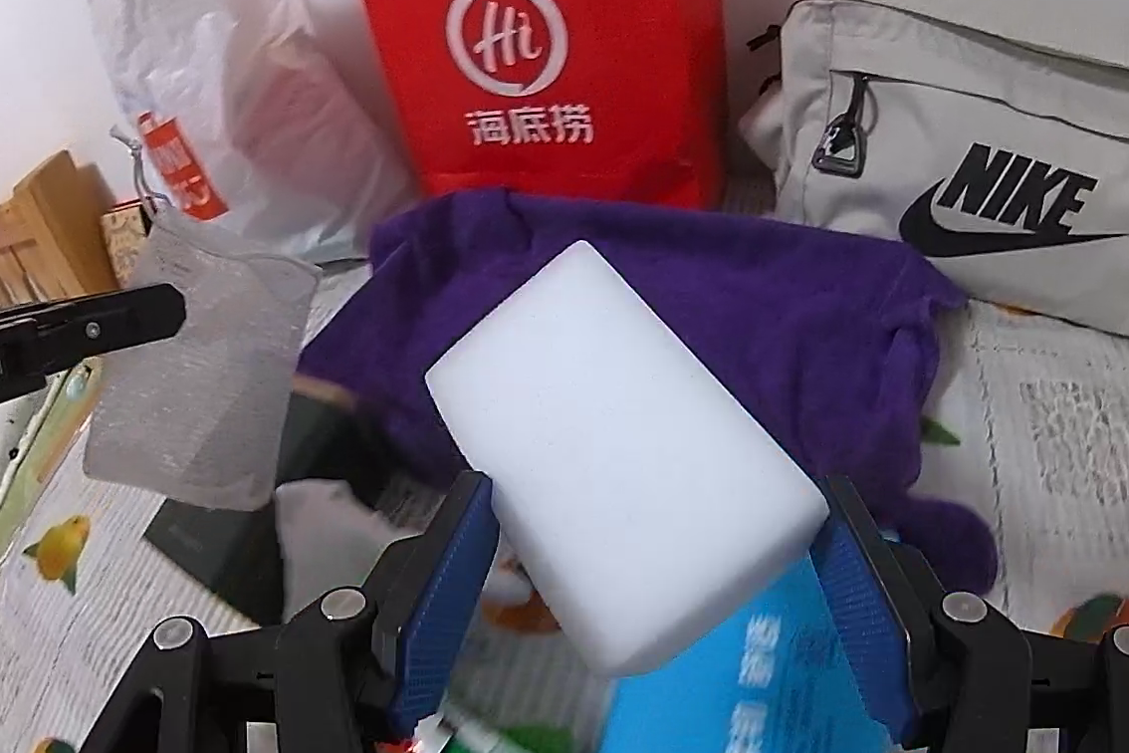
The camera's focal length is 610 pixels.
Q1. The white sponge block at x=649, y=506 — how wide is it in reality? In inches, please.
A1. 1.9 inches

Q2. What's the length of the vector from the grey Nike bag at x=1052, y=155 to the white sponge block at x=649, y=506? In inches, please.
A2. 12.5 inches

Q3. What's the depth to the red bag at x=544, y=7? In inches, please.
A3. 12.9 inches

